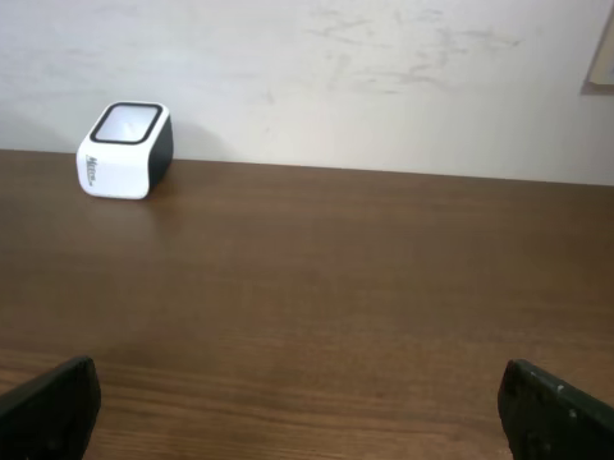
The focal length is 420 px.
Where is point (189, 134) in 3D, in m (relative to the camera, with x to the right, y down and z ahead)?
(-0.173, -0.141, 0.607)

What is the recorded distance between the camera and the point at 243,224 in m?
0.47

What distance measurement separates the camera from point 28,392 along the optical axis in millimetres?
72

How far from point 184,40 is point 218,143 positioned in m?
0.14

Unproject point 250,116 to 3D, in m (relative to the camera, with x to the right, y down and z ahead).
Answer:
(-0.081, -0.161, 0.588)

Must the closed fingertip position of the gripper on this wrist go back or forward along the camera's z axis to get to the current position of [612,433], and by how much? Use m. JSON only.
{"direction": "back", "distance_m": 0.031}

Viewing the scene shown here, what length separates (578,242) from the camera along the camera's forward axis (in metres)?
0.47

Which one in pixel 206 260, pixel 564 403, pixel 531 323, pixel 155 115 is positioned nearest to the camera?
pixel 564 403

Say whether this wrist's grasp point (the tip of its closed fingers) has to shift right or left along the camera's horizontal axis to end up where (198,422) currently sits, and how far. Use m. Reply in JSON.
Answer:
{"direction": "left", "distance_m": 0.066}

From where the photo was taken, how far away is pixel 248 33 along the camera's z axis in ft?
1.75

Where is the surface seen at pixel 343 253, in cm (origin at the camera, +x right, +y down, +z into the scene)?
(3.7, 2.4, 43.0)

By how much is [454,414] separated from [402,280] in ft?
0.46

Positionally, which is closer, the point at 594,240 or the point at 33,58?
the point at 594,240

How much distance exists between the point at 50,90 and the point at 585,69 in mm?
727

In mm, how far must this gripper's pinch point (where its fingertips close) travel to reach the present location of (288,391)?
202

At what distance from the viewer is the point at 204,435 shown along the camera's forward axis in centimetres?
25.2

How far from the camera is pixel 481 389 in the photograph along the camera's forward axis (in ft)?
0.96

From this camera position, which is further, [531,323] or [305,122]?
[305,122]

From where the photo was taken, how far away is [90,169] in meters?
0.49

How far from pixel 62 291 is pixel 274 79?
0.37m

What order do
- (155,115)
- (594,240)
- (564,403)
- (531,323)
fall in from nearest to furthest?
(564,403), (531,323), (594,240), (155,115)

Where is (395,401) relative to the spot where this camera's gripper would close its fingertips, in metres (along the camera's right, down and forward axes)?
(0.062, 0.081, 0.185)

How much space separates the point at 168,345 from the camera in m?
0.31

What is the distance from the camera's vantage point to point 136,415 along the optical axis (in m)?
0.26

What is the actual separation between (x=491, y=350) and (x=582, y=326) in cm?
9.5

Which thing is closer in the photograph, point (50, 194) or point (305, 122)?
point (50, 194)

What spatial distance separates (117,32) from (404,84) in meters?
0.39
